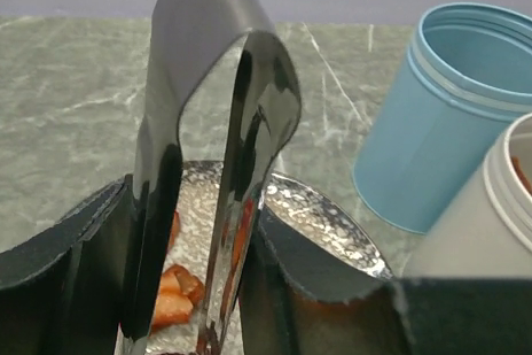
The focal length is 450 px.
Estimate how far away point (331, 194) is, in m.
0.398
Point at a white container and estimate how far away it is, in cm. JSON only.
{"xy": [498, 231], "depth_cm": 23.2}
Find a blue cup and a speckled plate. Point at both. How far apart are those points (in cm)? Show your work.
Blue cup: at (483, 66), depth ≈ 35.7 cm
Speckled plate: at (310, 211), depth ≈ 36.6 cm
Difference in the image plane ≈ 18.1 cm
Depth difference = 36.6 − 35.7 = 0.9 cm
Straight-line distance = √(difference in the image plane² + depth difference²) = √(18.1² + 0.9²) = 18.1 cm
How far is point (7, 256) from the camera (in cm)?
8.4
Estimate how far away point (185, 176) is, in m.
0.384
